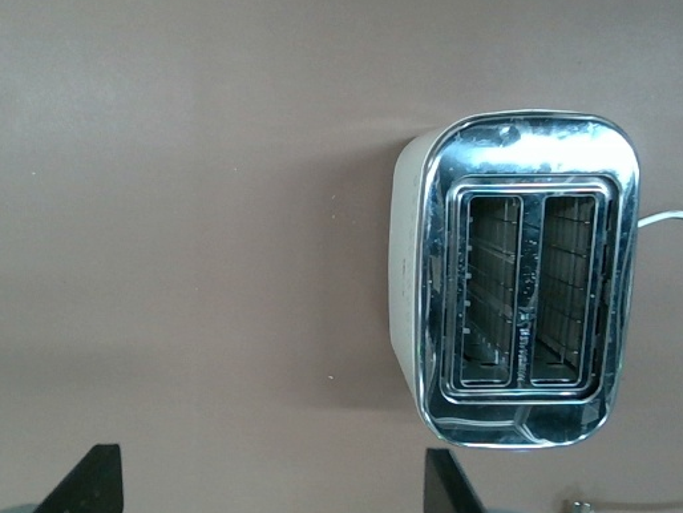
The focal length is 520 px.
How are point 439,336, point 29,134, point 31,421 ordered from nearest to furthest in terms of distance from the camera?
point 439,336, point 29,134, point 31,421

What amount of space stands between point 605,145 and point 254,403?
42.0cm

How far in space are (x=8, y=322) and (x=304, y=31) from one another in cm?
44.2

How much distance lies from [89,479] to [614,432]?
61.5cm

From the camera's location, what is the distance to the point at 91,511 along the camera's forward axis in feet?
0.407

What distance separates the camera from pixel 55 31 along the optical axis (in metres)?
0.498

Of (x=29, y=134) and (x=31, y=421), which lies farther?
(x=31, y=421)

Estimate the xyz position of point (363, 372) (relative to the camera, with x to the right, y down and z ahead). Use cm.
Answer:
(2.4, 12.9, 56.7)

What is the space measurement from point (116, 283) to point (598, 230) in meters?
0.457

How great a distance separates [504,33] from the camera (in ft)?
1.706

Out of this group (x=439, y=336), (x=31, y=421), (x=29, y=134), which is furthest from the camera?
(x=31, y=421)

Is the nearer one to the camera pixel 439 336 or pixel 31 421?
pixel 439 336

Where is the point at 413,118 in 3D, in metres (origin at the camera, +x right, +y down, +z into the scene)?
(0.072, -0.139, 0.528)

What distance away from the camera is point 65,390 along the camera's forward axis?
0.554 metres

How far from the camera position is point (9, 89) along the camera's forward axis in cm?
50.4

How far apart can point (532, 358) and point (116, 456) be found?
12.53 inches

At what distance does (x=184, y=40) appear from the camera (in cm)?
50.6

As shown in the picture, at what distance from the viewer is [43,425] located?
55.9 centimetres

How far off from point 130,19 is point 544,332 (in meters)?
0.485

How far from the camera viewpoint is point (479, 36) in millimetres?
519

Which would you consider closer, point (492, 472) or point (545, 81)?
point (545, 81)

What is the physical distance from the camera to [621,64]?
1.737 ft

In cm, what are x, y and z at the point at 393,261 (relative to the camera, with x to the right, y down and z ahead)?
(4.9, 0.5, 49.4)
